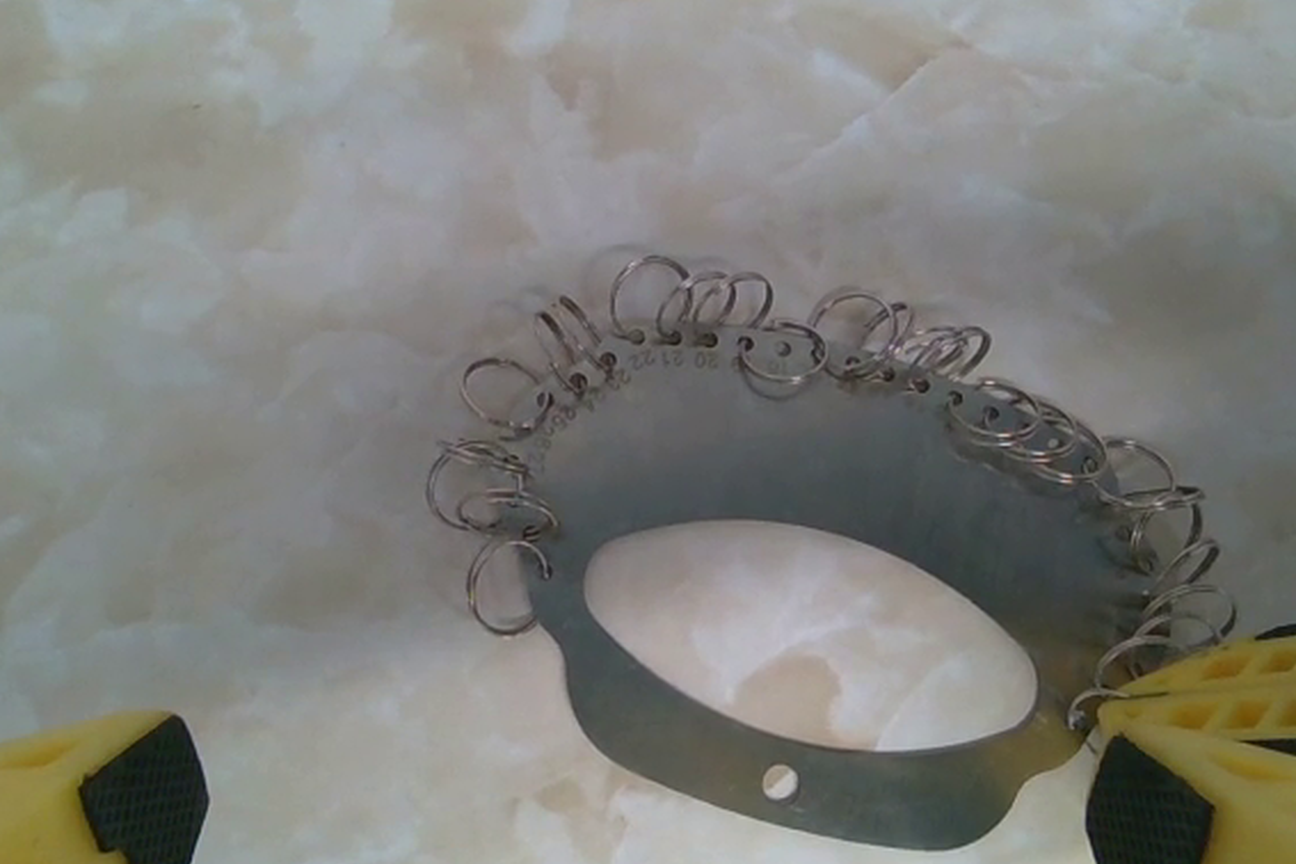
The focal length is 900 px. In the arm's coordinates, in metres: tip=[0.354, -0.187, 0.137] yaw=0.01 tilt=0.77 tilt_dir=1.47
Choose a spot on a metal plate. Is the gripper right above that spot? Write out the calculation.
Metal plate: at (668, 444)
Where the gripper would land: (586, 739)
Gap right in the picture ≈ 0.020 m
Gap up in the picture ≈ 0.073 m
Picture right, in the arm's axes = (cos(yaw), sin(yaw)) = (cos(0.01), sin(0.01)) = (1.000, 0.010)
Picture up, in the arm's axes = (-sin(yaw), cos(yaw)) = (-0.010, 1.000)
Move = gap right × picture right + gap up × picture up = 0.020 × (1.000, 0.010) + 0.073 × (-0.010, 1.000) = (0.019, 0.073) m
Goal = tip + move = (0.354, -0.187) + (0.019, 0.073) = (0.373, -0.114) m
Distance to move = √(0.019² + 0.073²) = 0.075 m
Lined up (within 0.02 m)? 0.075 ≥ 0.02, so no
